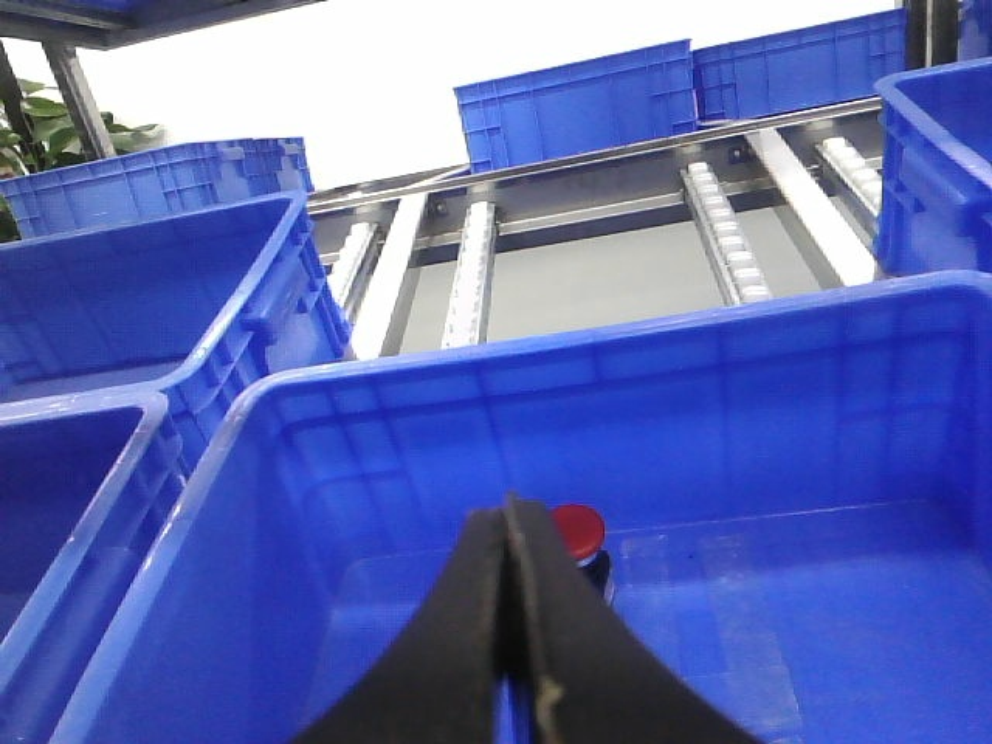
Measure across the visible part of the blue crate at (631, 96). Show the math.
True span ≈ 42.7 cm
Opposite edges: (463, 130), (691, 85)
Span in pixels = sqrt((691 - 463)^2 + (130 - 85)^2) = 232 px
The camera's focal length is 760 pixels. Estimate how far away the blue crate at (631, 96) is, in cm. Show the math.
Depth = focal length * true span / span in pixels = 760 * 42.7 / 232 = 139.9 cm
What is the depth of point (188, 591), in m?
0.364
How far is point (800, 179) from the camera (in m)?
0.903
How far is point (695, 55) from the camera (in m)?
1.724
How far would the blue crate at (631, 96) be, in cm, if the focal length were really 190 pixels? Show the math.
Depth = focal length * true span / span in pixels = 190 * 42.7 / 232 = 35.0 cm
